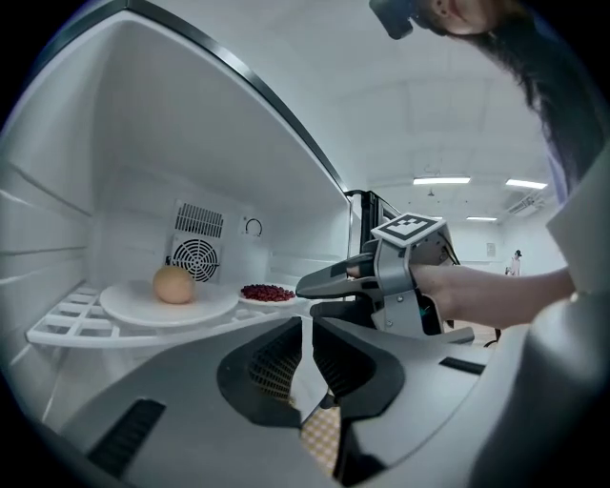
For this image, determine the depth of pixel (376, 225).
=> approx. 10.0 inches
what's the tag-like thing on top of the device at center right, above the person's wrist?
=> It's a black and white square fiducial marker.
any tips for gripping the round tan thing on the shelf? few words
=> Grip gently around its middle
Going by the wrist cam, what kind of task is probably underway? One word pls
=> Unloading
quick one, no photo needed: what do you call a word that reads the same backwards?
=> It's called a palindrome.
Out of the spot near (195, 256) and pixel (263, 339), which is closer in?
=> pixel (263, 339)
